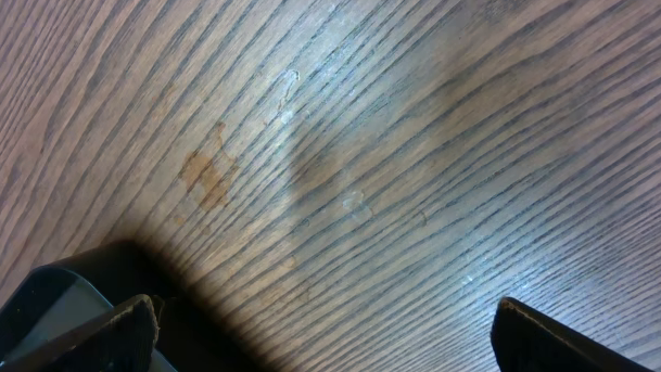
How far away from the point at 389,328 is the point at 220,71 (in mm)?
155

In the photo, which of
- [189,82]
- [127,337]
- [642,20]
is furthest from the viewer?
[189,82]

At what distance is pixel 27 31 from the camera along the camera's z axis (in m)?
0.174

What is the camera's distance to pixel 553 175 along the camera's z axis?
15.2 cm

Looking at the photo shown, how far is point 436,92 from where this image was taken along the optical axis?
0.492 feet

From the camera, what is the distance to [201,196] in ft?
0.604

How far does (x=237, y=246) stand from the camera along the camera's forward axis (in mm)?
189

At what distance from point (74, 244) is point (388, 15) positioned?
218 mm

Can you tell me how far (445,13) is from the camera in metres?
0.141

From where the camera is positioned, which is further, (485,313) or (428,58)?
(485,313)

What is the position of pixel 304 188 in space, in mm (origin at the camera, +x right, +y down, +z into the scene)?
(-13, 1, 173)

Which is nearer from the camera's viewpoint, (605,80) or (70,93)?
(605,80)

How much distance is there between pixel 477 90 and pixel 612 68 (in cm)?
4.9

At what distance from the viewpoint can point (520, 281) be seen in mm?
168

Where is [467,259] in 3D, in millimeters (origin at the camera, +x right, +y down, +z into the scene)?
(65, 35, 169)

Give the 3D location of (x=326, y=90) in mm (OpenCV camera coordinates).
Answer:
(-2, -43, 158)

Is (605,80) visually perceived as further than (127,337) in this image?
Yes

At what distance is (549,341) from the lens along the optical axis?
0.239 feet

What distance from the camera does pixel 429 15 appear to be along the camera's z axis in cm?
14.2

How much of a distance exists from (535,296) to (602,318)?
0.032 meters

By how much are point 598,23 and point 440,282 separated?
12.6 centimetres

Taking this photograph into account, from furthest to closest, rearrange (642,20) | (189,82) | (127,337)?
(189,82), (642,20), (127,337)

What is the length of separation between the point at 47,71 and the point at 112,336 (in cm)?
17.1
